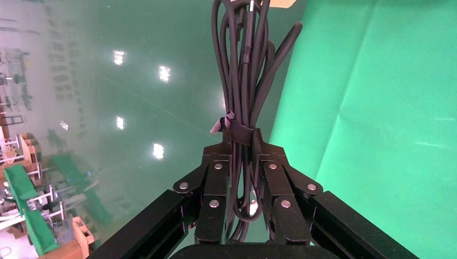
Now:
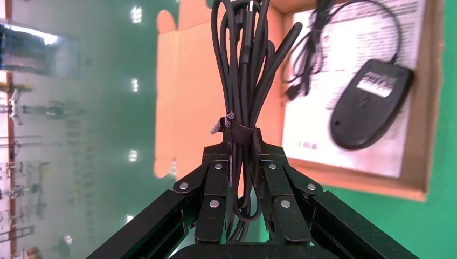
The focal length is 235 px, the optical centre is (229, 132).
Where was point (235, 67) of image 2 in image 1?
moved
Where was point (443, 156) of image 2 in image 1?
out of view
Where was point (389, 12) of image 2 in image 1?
out of view
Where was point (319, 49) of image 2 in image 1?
out of view
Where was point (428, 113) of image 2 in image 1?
out of view
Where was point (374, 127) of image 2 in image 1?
out of view
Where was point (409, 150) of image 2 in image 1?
out of view
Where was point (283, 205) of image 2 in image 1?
on the gripper
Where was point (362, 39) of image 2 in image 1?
out of view
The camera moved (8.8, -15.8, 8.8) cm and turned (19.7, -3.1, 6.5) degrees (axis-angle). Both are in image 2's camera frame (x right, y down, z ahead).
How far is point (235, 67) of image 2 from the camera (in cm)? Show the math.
Match in image 1: it moved, so can't triangulate
Depth by eye ≈ 14.6 cm
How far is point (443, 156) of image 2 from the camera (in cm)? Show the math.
Match in image 1: out of view, so can't triangulate
Depth by eye ≈ 23.2 cm
